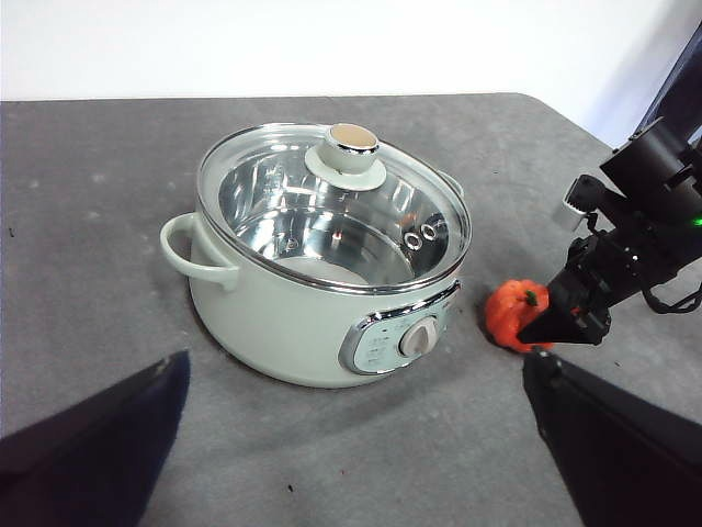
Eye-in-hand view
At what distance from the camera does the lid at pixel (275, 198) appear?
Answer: Roughly 0.501 m.
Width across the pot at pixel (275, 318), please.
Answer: I'd say 0.234 m.
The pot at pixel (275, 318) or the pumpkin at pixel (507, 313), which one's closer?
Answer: The pot is the nearer one.
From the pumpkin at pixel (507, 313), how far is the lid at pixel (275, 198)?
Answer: ~0.264 m
